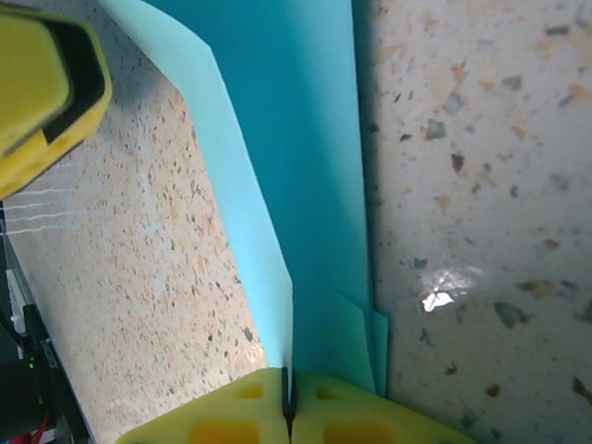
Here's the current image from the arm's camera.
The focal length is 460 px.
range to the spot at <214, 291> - 12.8 centimeters
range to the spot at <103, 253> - 21.8 centimeters
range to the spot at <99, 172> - 20.2 centimeters
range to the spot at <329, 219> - 8.1 centimeters
